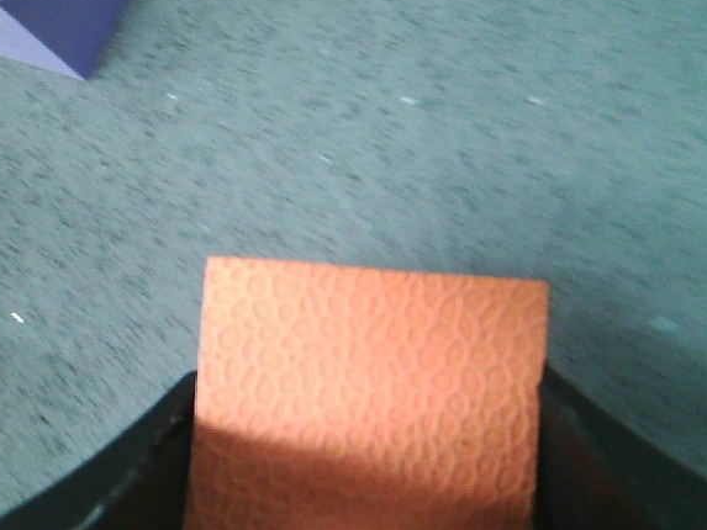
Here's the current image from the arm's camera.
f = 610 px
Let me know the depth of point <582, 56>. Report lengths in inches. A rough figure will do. approx. 10 inches
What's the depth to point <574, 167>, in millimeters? approx. 237 millimeters
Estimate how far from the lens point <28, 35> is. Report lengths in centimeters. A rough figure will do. approx. 25 centimeters
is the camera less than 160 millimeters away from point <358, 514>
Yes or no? yes
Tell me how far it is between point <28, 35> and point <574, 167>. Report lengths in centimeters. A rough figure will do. approx. 23 centimeters
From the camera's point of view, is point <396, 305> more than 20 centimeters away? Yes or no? no
